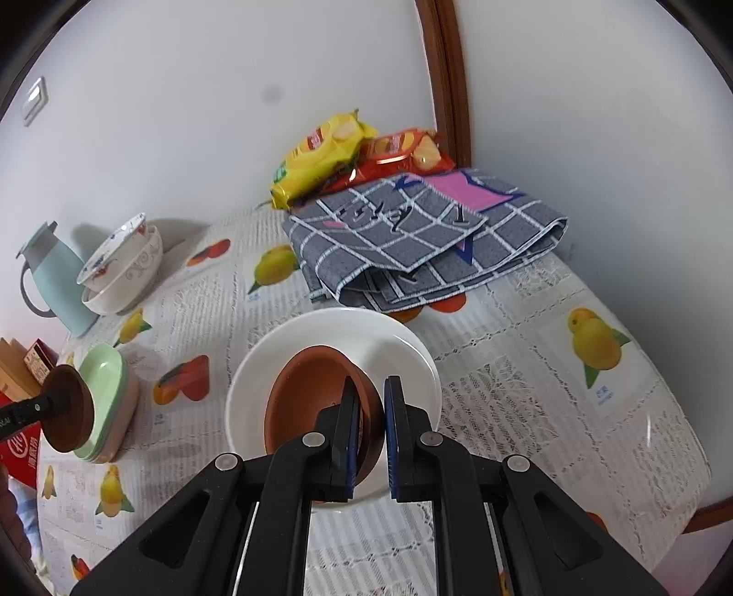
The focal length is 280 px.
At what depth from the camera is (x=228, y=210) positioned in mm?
473

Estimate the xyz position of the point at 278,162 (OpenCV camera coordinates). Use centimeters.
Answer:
(-17.4, -27.9, 45.1)

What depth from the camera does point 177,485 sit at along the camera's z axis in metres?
0.16

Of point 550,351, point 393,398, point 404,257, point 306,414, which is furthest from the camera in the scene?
point 404,257

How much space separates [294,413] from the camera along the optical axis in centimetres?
12.4

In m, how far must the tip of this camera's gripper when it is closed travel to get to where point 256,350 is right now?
0.09

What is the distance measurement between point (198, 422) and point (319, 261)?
0.18m

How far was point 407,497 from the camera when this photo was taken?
65mm

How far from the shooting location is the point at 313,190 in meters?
0.39

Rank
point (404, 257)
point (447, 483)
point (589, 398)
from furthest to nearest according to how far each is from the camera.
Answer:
point (404, 257), point (589, 398), point (447, 483)

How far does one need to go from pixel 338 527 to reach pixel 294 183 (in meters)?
0.40

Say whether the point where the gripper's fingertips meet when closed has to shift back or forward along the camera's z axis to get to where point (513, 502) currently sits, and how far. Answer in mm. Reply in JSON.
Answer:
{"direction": "back", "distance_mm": 78}

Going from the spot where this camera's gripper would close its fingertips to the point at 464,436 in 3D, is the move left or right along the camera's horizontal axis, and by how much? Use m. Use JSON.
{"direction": "right", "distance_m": 0.059}

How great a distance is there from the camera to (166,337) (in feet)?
0.91

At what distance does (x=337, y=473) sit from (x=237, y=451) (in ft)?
0.30

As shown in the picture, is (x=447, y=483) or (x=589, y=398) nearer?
(x=447, y=483)

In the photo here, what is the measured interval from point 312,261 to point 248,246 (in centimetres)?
19.8

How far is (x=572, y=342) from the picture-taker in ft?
0.60

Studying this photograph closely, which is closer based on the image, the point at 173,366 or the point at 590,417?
the point at 590,417

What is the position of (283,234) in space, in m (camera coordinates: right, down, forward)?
(-0.124, -0.110, 0.372)

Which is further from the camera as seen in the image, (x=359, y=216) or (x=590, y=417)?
(x=359, y=216)

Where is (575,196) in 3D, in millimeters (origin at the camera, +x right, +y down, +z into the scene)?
(292, -167, 303)

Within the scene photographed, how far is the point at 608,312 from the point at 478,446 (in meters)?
0.18

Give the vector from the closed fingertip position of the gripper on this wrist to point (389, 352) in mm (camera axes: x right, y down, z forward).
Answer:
(9, -13, 38)

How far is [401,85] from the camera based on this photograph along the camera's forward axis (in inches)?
16.26

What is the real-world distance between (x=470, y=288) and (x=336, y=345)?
0.13 metres

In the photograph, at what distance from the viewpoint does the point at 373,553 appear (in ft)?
0.41
